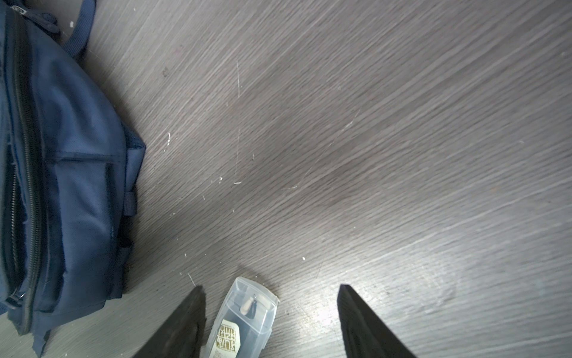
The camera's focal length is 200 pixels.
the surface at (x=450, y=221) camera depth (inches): 5
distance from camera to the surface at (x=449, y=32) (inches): 5
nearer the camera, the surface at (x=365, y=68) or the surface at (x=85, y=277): surface at (x=365, y=68)
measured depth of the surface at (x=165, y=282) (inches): 9
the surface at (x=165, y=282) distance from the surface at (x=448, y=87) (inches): 12
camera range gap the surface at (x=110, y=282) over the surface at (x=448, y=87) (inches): 4
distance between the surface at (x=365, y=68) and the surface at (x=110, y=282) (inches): 12
